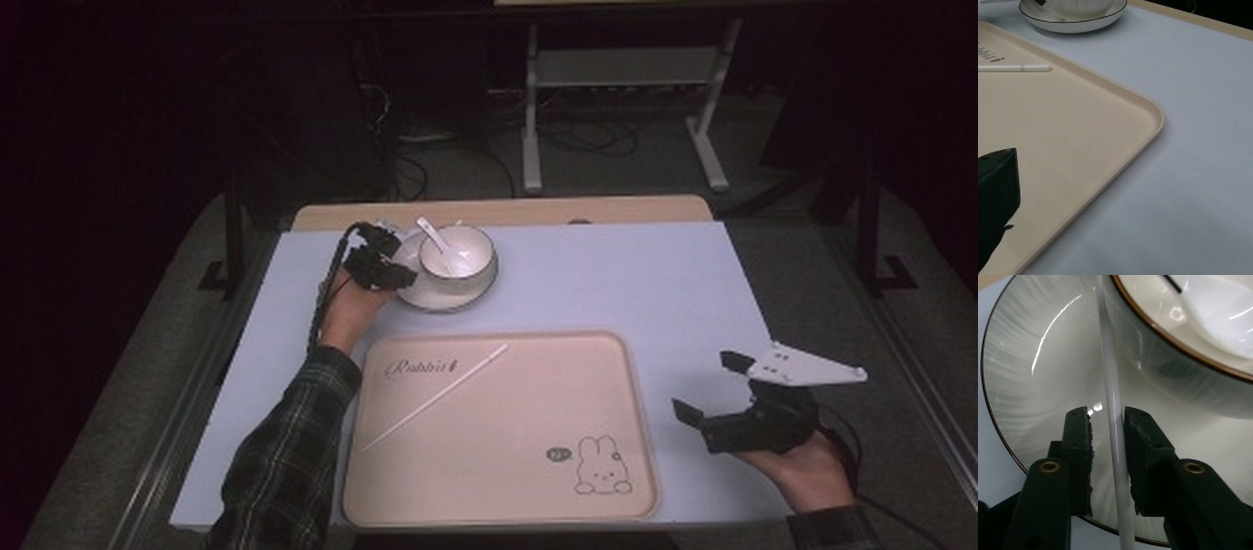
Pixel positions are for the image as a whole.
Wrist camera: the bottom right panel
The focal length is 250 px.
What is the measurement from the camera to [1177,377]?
82 mm

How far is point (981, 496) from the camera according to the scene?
0.402ft

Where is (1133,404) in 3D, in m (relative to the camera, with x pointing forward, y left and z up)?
(0.137, -0.009, 0.004)

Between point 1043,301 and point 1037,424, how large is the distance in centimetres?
7.4

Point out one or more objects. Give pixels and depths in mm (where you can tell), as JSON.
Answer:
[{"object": "white chopstick", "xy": [1116, 447]}, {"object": "white spoon", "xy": [1237, 321], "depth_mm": 137}, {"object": "saucer", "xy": [1031, 383], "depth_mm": 131}]

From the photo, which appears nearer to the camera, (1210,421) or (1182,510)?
(1182,510)

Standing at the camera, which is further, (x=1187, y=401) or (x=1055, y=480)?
(x=1187, y=401)

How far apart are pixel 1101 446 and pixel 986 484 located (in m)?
0.067

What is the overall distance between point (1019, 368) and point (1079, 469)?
81 millimetres

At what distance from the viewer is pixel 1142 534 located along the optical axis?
0.084m

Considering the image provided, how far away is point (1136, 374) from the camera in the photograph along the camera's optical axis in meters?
0.143

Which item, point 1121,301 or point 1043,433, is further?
point 1043,433

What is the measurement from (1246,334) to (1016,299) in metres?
0.123

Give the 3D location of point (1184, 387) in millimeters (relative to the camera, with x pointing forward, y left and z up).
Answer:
(85, -22, 8)

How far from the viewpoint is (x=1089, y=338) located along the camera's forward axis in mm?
148

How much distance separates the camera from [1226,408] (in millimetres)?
88

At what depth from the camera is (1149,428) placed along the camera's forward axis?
0.084 metres

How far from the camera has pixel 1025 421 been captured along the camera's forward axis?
119mm
